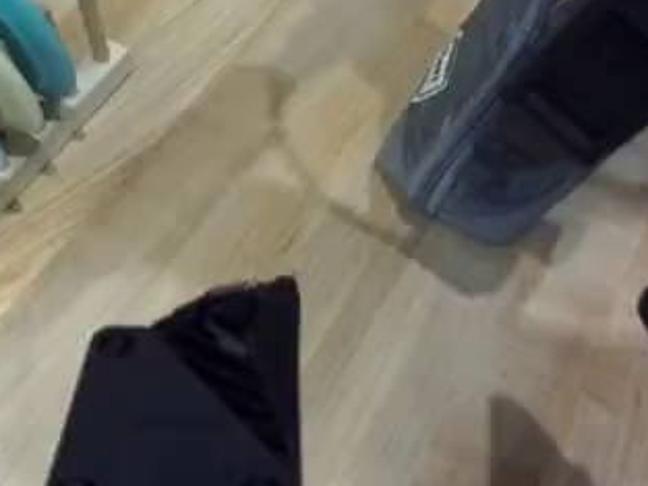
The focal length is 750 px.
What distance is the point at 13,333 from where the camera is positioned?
1.039 ft

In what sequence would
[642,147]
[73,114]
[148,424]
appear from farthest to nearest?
[642,147] → [73,114] → [148,424]

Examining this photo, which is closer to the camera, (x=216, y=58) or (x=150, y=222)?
(x=150, y=222)

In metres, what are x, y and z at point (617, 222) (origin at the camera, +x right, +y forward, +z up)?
(0.144, 0.375, 0.010)

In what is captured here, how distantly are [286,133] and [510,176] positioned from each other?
11.6 cm

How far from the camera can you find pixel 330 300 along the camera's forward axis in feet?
1.112

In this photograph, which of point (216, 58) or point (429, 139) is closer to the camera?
point (429, 139)

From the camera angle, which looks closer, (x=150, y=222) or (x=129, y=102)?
(x=150, y=222)

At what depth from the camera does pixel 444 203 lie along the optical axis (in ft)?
1.107

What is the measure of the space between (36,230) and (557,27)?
0.237 m

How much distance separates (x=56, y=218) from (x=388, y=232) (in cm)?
15.5

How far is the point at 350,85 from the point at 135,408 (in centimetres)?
31.3

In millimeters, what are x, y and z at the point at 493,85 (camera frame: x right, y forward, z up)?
(68, 303, 63)

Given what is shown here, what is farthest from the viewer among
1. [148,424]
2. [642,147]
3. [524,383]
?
[642,147]

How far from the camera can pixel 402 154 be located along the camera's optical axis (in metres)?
0.355

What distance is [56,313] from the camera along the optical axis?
1.059 ft

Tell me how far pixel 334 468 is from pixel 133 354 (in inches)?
7.77

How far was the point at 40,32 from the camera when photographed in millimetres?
293

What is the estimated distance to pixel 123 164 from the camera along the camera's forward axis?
364 mm

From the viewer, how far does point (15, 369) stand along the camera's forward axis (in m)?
0.309

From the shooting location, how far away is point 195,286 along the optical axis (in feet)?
1.103

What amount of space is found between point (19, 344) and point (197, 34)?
19.2cm

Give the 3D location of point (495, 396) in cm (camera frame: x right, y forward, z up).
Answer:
(7.3, 32.5, -6.6)
